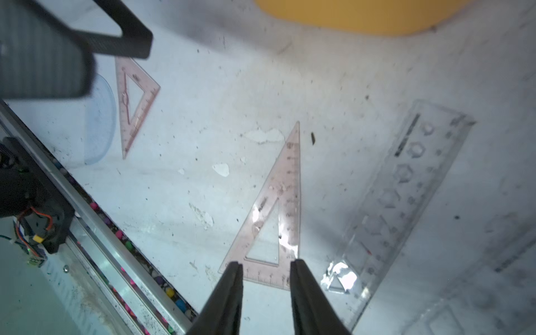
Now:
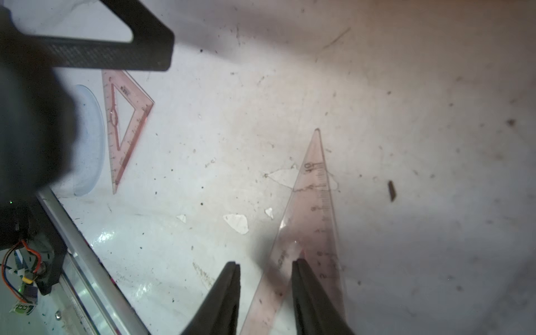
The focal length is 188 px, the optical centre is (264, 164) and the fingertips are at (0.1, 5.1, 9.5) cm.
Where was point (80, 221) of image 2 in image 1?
[90, 186]
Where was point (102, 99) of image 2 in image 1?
[115, 84]
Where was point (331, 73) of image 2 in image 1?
[281, 69]
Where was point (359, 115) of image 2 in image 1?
[296, 94]
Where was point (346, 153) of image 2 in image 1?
[289, 118]
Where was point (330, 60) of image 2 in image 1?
[281, 62]
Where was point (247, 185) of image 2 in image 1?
[228, 143]
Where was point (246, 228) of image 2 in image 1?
[228, 172]
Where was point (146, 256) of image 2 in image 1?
[150, 205]
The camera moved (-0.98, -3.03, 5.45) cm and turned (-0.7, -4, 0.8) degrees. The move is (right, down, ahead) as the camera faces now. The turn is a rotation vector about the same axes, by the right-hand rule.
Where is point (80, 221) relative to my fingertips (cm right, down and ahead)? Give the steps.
Same point in image 1: (90, 186)
Lens distortion: small
Without the rotation = (90, 186) rotated by (0.7, 4, -0.8) degrees = (113, 185)
Shift in y = 185 - 221 = -36 px
Pixels from centre = 185 - 164 = 21 px
Depth = (focal length * move down - pixels from centre * move ahead) / shift = (188 * (-3.03) - 21 * 5.45) / (-36) = (-569.64 - 114.45) / (-36) = -684.09 / (-36) = 19.0 cm
Right of the camera ~ -18.7 cm
Down from the camera ~ 5.4 cm
From the fingertips = (right, down, depth) - fingertips = (-18.7, 5.4, 19.0) - (0.1, 5.1, 9.5) = (-18.8, 0.3, 9.5) cm
Between the fingers? no
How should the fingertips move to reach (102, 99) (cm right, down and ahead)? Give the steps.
Same point in image 1: (115, 84)
Lens distortion: small
Without the rotation = (115, 84) rotated by (0.7, 4, -0.8) degrees = (134, 87)
Shift in x = 134 - 102 = 32 px
Pixels from centre = 134 - 264 = -130 px
Depth = (focal length * move right - pixels from centre * move ahead) / shift = (188 * (-0.98) - (-130) * 5.45) / 32 = (-184.24 - (-708.5)) / 32 = 524.26 / 32 = 16.4 cm
Right of the camera ~ -14.2 cm
Down from the camera ~ -5.3 cm
From the fingertips = (right, down, depth) - fingertips = (-14.2, -5.3, 16.4) - (0.1, 5.1, 9.5) = (-14.3, -10.4, 6.9) cm
Between the fingers? no
